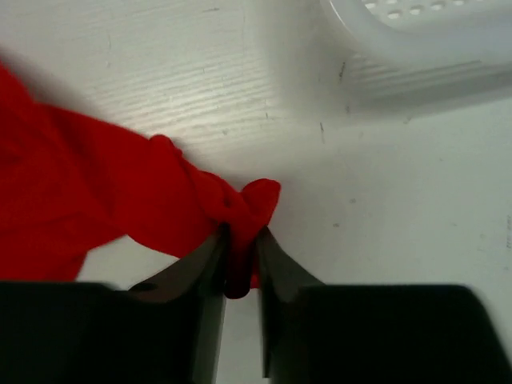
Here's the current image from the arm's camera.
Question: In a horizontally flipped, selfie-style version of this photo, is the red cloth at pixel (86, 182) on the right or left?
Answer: Right.

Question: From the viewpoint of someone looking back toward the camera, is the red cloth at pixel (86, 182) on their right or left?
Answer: Right.

